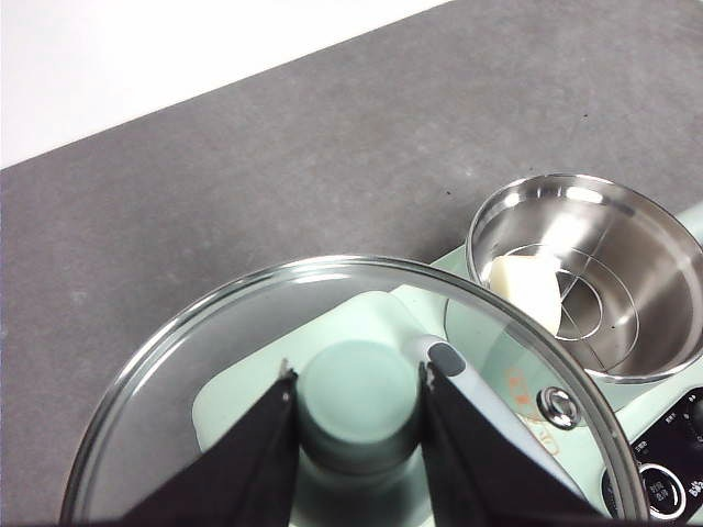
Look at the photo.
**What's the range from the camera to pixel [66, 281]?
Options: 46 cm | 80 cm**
46 cm

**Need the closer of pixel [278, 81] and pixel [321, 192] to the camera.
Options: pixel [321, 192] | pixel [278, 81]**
pixel [321, 192]

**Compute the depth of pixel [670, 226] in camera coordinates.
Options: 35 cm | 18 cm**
35 cm

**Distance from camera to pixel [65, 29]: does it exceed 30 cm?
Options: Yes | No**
Yes

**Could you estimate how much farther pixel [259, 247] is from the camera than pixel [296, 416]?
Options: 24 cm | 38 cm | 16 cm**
38 cm

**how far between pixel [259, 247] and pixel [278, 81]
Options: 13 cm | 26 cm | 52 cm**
26 cm

